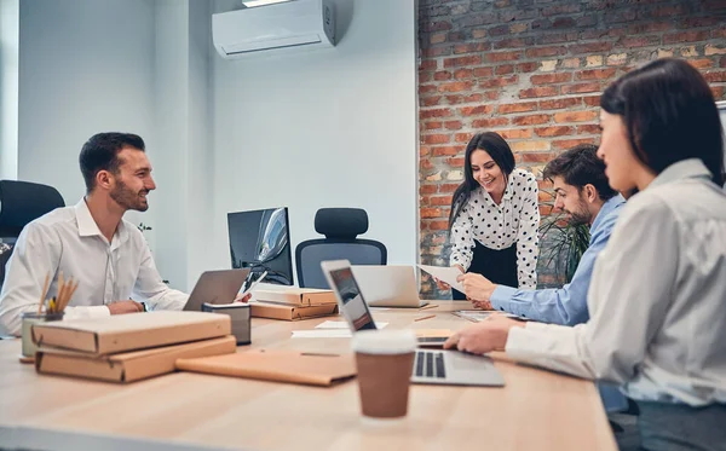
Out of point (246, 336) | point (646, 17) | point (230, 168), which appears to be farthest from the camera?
point (230, 168)

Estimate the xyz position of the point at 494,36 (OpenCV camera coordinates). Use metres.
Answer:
(0.85, -1.22, 3.87)

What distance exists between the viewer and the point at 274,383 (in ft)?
3.31

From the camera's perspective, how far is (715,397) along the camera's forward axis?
3.11 feet

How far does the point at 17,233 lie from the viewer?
2.32m

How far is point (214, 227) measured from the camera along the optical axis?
14.7 feet

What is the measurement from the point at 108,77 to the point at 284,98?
3.81 ft

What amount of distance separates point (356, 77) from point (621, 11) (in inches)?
66.9

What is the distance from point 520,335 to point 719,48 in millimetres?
3192

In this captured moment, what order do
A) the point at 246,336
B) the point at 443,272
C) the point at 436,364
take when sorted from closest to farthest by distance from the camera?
the point at 436,364 < the point at 246,336 < the point at 443,272

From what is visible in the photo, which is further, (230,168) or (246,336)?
(230,168)

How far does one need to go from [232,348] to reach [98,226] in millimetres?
1129

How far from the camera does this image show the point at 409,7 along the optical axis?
3922 millimetres

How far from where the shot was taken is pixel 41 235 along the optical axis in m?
1.87

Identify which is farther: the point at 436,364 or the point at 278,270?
the point at 278,270

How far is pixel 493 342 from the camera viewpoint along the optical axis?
46.8 inches

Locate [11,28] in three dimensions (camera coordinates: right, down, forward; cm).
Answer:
(-190, -107, 324)

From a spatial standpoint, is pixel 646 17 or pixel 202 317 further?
pixel 646 17

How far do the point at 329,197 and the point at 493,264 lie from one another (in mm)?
1489

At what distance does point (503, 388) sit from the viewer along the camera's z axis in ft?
3.23

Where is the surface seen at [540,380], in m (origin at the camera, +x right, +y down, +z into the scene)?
(0.31, 0.27, 1.05)

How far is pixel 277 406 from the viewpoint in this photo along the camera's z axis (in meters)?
0.87

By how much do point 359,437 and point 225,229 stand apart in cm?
389
